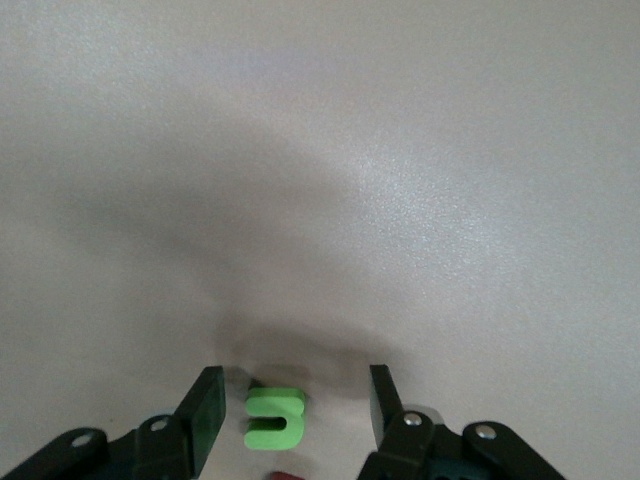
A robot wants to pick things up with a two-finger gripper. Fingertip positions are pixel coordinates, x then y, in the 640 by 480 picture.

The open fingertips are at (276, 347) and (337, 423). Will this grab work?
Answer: No

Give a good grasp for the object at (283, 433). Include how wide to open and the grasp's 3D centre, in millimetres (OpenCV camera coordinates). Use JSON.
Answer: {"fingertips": [[240, 377], [306, 448]], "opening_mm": 41, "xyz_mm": [-20, 71, 160]}

